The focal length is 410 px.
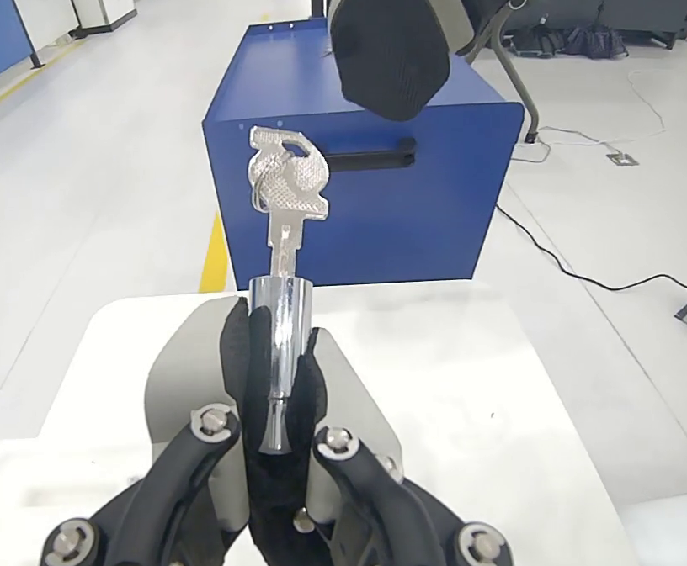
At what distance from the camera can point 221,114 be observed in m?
0.548

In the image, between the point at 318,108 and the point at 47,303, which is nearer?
the point at 318,108

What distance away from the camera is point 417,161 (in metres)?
0.571

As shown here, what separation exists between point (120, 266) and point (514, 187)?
1.825 metres

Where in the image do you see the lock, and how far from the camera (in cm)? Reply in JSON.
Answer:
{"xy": [282, 373], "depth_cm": 11.5}

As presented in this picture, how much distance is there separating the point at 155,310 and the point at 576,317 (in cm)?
136.7

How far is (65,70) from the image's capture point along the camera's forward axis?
12.611 ft

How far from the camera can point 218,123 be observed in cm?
52.9

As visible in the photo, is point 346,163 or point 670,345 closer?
point 346,163

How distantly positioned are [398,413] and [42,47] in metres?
5.774

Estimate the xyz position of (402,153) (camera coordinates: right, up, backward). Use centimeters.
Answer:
(7.3, 16.1, -54.5)

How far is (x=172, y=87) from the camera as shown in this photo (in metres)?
3.208

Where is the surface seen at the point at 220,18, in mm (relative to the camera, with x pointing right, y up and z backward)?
(-1459, 3157, -4930)

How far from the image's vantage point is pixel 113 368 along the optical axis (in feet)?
1.576

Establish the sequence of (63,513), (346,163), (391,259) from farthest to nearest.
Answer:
1. (391,259)
2. (346,163)
3. (63,513)

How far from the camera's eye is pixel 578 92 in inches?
120.41

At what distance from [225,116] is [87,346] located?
14.39 inches

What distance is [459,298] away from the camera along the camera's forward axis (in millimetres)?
595
